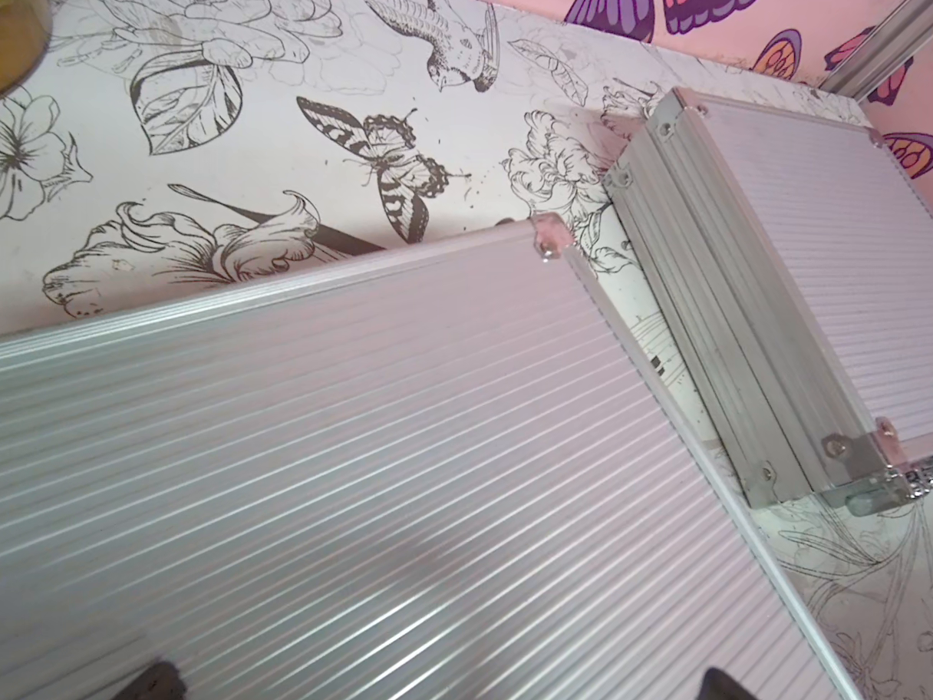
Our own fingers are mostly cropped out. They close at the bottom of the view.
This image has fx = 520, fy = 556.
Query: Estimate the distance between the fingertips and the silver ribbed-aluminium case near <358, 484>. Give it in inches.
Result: Around 1.9 inches, I'd say.
